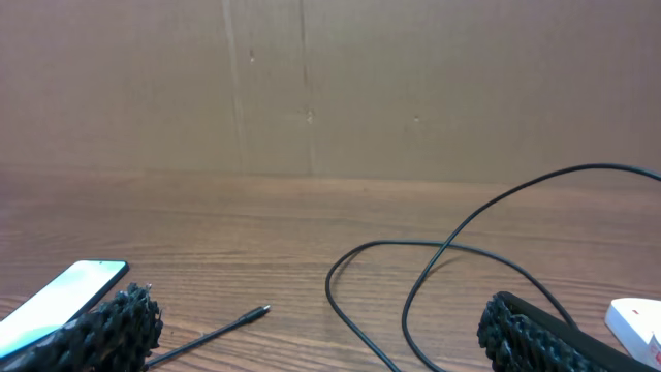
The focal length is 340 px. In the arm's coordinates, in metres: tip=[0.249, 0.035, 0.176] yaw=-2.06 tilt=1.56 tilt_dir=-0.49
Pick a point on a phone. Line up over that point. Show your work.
Phone: at (72, 293)
Where the gripper would land: below the image
Error right in the image ≈ -0.294 m
Error up in the image ≈ 0.212 m
Image right, in the arm's axes = (cos(yaw), sin(yaw)) = (cos(-2.06), sin(-2.06)) = (-0.470, -0.883)
Image up, in the arm's axes = (-sin(yaw), cos(yaw)) = (0.883, -0.470)
Move = error right * image right + error up * image up = -0.294 * (-0.470, -0.883) + 0.212 * (0.883, -0.470) = (0.325, 0.160) m
Target = tip + move = (0.249, 0.035) + (0.325, 0.160) = (0.574, 0.195) m
Distance to move = sqrt(0.325^2 + 0.160^2) = 0.362 m
Lined up before moving (within 0.02 m)? 0.362 >= 0.02, so no
